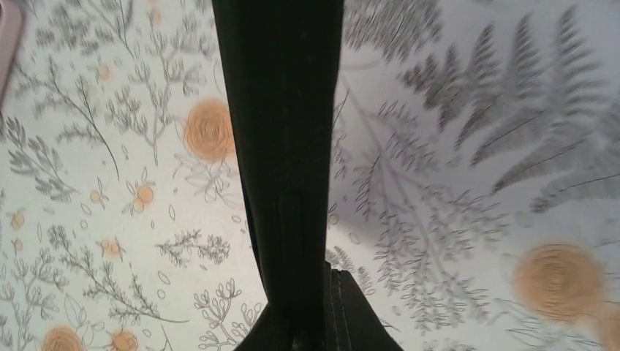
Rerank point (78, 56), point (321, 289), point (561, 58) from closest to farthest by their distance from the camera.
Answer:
point (321, 289) < point (561, 58) < point (78, 56)

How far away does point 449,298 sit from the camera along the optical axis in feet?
0.567

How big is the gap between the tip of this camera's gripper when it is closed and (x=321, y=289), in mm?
31

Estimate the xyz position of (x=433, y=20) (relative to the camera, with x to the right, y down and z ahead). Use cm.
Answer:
(6.8, -8.7, 17.3)

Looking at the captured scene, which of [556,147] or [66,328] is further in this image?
[66,328]

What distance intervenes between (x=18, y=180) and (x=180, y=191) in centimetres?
14.2

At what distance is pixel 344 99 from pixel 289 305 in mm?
139

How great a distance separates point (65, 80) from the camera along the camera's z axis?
0.229m

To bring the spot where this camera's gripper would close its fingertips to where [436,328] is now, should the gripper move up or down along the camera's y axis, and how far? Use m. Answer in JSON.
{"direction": "down", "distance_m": 0.050}

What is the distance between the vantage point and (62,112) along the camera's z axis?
0.754ft

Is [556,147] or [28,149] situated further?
[28,149]

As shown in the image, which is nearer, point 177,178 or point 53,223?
point 177,178

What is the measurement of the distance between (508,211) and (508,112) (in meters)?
0.053

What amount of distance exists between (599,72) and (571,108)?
0.070 feet

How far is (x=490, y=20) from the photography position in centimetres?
16.7

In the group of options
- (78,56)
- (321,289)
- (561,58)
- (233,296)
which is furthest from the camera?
(78,56)

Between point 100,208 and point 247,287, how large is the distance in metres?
0.123

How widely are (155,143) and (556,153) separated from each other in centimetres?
23.9

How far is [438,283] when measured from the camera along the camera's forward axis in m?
0.174

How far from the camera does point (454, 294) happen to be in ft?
0.565

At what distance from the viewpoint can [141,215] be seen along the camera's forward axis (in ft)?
0.708

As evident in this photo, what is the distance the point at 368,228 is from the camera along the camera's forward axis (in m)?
0.182

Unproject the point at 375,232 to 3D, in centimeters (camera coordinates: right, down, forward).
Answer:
(3.7, 3.1, 18.1)

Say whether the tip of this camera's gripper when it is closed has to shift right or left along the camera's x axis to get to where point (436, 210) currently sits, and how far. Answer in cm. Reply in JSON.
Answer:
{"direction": "right", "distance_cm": 6.7}

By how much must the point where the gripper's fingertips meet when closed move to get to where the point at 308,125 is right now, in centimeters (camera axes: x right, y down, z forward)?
(-0.2, -4.2, -4.5)

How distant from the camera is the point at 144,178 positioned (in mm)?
215

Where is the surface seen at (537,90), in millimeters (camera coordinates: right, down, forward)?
(118, -46, 162)
